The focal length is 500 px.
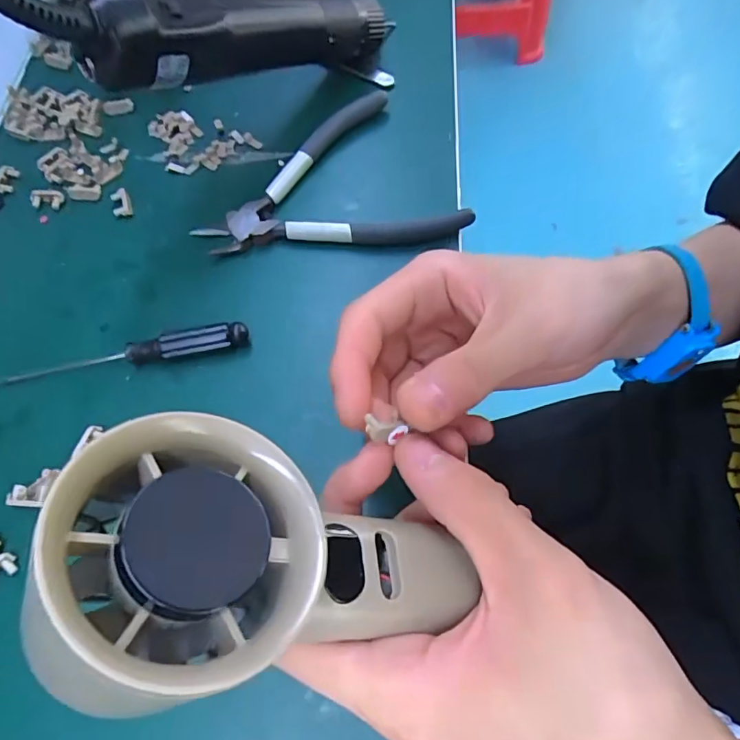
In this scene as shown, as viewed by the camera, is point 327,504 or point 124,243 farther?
point 124,243

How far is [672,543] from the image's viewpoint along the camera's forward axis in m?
0.306

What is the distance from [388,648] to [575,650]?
5.0 centimetres

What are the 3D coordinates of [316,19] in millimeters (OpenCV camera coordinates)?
(-31, -199, 300)

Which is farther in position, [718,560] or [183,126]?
[183,126]

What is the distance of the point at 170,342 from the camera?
0.833ft

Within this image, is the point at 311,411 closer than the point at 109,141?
Yes

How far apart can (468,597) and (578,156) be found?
1.835 metres

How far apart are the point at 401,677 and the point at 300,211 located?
0.246 meters

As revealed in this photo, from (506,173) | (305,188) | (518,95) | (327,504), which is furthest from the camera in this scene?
(506,173)

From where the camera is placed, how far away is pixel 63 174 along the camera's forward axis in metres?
0.313

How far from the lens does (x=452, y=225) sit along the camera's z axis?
289 millimetres

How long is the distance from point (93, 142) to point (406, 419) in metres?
0.296

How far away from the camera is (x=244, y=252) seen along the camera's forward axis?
0.290 meters

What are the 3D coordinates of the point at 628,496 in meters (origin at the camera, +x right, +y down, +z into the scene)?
(0.167, 0.082, 0.320)

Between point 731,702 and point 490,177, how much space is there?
5.086 feet

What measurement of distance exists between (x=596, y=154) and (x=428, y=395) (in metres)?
1.861

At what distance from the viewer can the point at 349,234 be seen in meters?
0.287

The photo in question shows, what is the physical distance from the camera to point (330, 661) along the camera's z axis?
0.129 meters

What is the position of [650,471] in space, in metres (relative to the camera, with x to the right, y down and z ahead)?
(0.180, 0.066, 0.318)

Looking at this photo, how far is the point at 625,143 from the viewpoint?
5.752 feet

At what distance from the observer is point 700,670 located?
27.9 cm

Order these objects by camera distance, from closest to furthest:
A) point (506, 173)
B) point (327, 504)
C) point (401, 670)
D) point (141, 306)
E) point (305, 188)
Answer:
1. point (401, 670)
2. point (327, 504)
3. point (141, 306)
4. point (305, 188)
5. point (506, 173)
